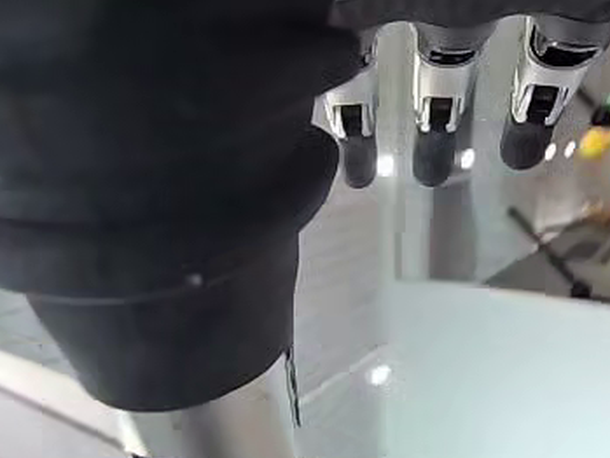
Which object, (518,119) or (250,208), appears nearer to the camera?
(250,208)

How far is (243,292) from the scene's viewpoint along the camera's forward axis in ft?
0.221

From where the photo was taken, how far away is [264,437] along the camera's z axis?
0.089 m

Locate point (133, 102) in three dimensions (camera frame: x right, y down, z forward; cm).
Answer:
(-1.5, -1.1, 4.9)

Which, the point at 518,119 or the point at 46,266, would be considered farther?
the point at 518,119

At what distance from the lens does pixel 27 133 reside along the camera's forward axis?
5.0 cm

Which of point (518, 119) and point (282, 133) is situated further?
point (518, 119)

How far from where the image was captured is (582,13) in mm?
82

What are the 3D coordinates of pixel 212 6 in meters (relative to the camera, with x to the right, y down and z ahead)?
(-0.008, -0.019, 0.049)

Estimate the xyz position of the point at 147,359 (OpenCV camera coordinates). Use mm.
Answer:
(-20, 17, 68)

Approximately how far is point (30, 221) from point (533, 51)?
0.342 feet

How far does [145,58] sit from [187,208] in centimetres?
1.5

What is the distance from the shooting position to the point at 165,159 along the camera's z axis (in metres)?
0.053

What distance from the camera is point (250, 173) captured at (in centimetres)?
5.9

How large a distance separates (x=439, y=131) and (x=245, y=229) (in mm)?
109

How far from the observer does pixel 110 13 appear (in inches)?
1.83

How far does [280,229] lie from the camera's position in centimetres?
6.2

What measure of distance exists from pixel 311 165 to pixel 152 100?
0.020 meters

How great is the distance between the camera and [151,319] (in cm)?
6.5

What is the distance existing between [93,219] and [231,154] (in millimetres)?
15
